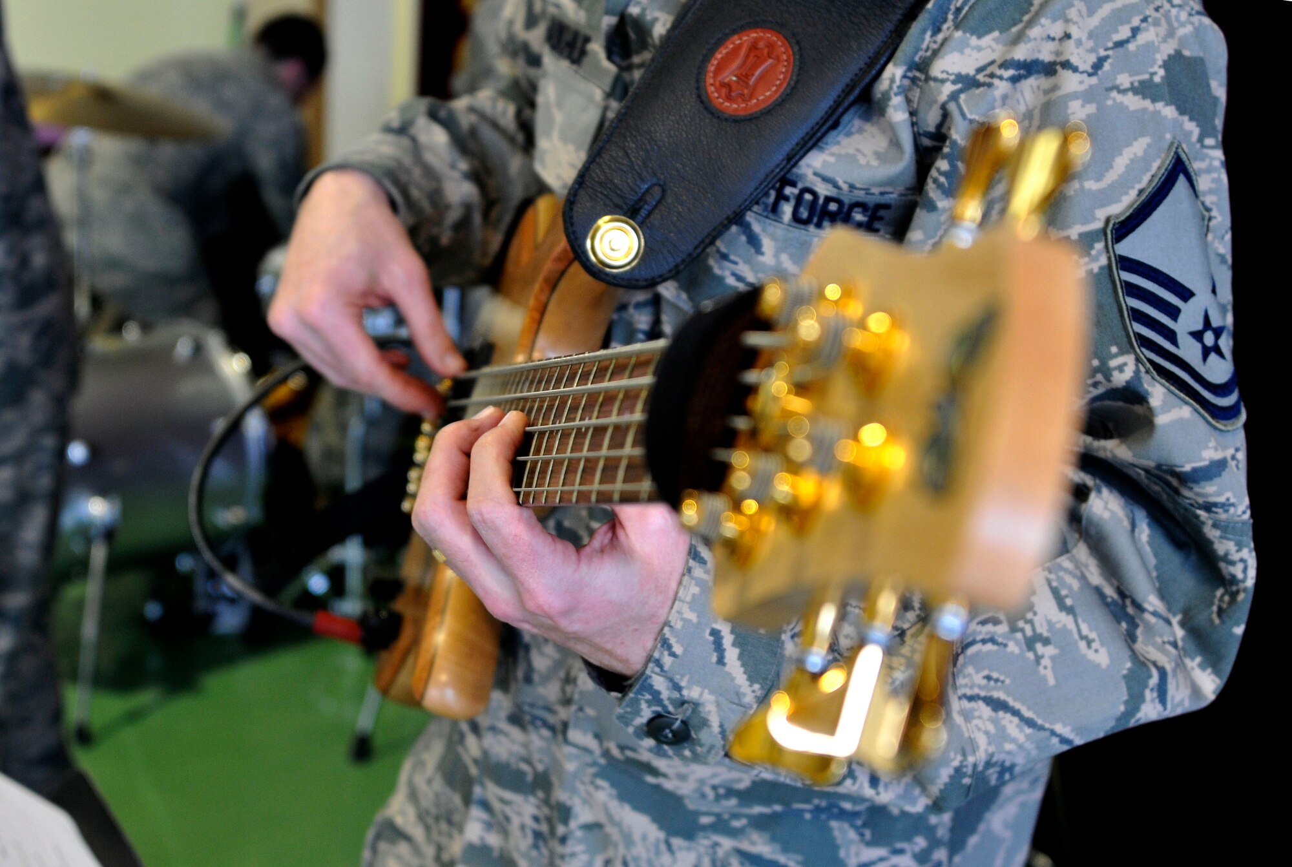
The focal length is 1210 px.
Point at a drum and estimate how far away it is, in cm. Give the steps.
Location: (159, 443)
Edges: (115, 562), (200, 324)
Apparent span = sqrt((200 - 115)^2 + (562 - 324)^2) = 253 px
Actual span ≈ 35.1 cm
Depth = focal length * actual span / apparent span = 1210 * 35.1 / 253 = 167.9 cm
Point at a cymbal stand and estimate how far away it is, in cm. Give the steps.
Location: (93, 605)
Edges: (77, 741), (103, 496)
Apparent span = sqrt((103 - 77)^2 + (741 - 496)^2) = 246 px
Actual span ≈ 33.9 cm
Depth = focal length * actual span / apparent span = 1210 * 33.9 / 246 = 166.7 cm
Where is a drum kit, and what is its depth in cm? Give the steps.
Location: (163, 399)
Edges: (101, 84), (354, 756)
Apparent span = sqrt((354 - 101)^2 + (756 - 84)^2) = 718 px
Actual span ≈ 100.2 cm
Depth = focal length * actual span / apparent span = 1210 * 100.2 / 718 = 168.9 cm
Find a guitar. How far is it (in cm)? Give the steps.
Location: (800, 447)
Edges: (396, 602), (1079, 354)
Apparent span = sqrt((1079 - 396)^2 + (602 - 354)^2) = 727 px
Actual span ≈ 37.7 cm
Depth = focal length * actual span / apparent span = 1210 * 37.7 / 727 = 62.7 cm
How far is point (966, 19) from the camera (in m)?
0.785
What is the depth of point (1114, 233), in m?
0.746
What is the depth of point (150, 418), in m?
1.666
